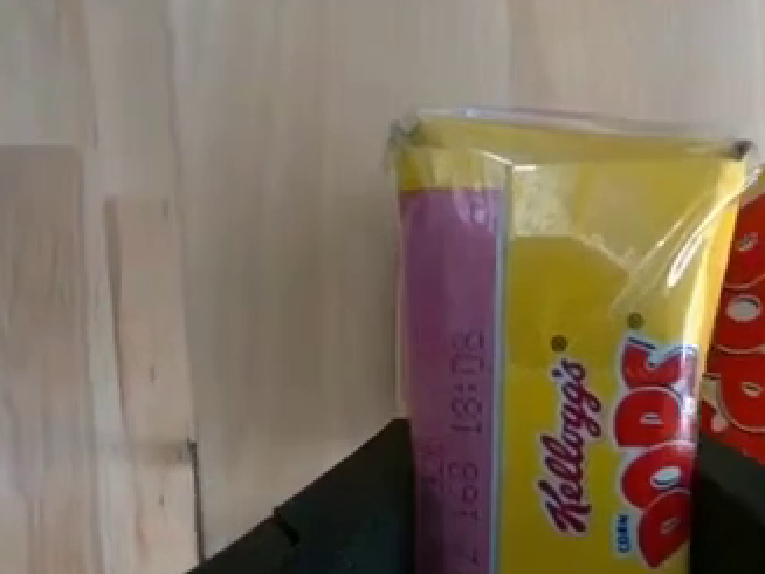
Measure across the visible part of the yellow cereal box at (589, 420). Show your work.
Real span ~ 3.1 cm
Opposite edges: (412, 420), (695, 420)
Apparent span = 695 - 412 = 283 px
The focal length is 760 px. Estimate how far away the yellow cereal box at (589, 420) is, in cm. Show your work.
Distance = focal length * real span / apparent span = 760 * 3.1 / 283 = 8.3 cm
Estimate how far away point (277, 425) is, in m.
0.198
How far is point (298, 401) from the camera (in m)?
0.199
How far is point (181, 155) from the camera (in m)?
0.185
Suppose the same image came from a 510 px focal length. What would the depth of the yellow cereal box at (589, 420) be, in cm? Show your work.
Distance = focal length * real span / apparent span = 510 * 3.1 / 283 = 5.6 cm
